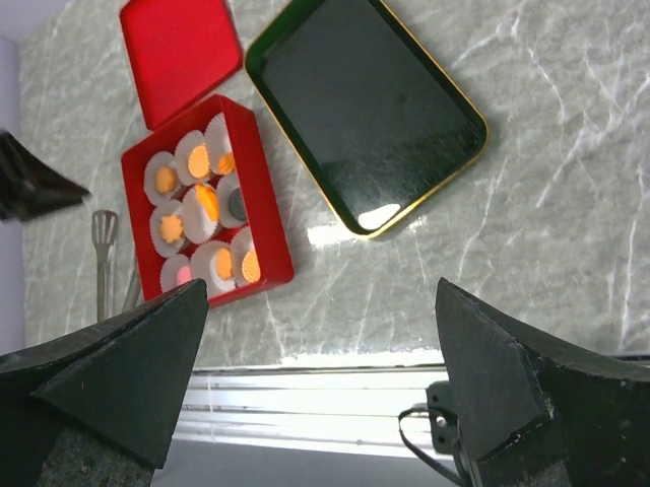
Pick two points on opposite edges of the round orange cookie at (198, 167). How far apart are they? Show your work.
Real size ≈ 4.5 cm
Opposite edges: (196, 148), (200, 179)
Apparent size = sqrt((200 - 196)^2 + (179 - 148)^2) = 31 px
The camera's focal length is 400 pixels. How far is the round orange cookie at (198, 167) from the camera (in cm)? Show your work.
Distance from the camera = focal length * real size / apparent size = 400 * 4.5 / 31 = 58.1 cm
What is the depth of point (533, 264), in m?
0.38
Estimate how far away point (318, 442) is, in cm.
46.8
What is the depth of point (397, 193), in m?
0.44
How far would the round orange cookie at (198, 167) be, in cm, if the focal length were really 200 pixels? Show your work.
Distance from the camera = focal length * real size / apparent size = 200 * 4.5 / 31 = 29.0 cm
